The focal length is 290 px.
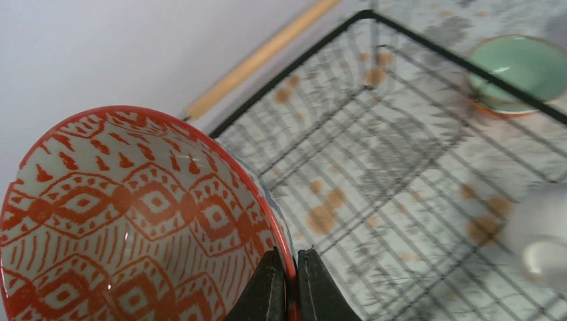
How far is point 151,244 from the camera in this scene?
0.13 metres

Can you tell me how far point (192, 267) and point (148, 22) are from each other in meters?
0.34

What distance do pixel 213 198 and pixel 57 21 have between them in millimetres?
312

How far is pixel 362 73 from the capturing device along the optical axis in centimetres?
54.3

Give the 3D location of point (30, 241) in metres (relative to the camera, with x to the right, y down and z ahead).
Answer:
(-0.102, 0.033, 0.115)

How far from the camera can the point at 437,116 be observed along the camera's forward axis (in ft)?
1.52

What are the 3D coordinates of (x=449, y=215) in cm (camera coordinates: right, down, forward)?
(23.0, 7.7, 40.1)

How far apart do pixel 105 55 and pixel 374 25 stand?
481 mm

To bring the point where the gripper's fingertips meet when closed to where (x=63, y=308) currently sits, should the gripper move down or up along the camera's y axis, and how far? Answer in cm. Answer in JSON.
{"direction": "down", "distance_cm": 2.8}

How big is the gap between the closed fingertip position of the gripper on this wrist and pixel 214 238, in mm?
49

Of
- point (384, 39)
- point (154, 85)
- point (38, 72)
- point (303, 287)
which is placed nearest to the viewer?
point (303, 287)

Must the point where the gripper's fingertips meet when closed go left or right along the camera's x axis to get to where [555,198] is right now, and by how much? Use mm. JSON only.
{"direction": "right", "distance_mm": 263}

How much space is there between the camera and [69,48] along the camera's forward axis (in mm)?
320

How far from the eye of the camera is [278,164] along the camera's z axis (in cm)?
52.7

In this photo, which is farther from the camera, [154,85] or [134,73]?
[154,85]

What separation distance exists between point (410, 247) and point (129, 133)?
1.302ft

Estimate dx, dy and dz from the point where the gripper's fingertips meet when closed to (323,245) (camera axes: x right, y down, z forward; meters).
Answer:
(0.058, 0.097, 0.348)

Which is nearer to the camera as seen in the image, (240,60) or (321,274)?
(321,274)

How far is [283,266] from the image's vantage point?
80mm

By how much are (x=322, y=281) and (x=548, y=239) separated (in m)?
0.32

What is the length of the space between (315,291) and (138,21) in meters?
0.40

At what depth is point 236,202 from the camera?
0.409 ft

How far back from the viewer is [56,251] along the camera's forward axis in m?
0.12

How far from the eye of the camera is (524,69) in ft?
1.33

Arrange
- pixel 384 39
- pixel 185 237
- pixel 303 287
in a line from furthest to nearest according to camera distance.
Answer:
pixel 384 39
pixel 185 237
pixel 303 287

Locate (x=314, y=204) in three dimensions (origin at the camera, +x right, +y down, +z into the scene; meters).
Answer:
(0.049, 0.074, 0.473)

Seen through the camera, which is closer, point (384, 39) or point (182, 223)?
point (182, 223)
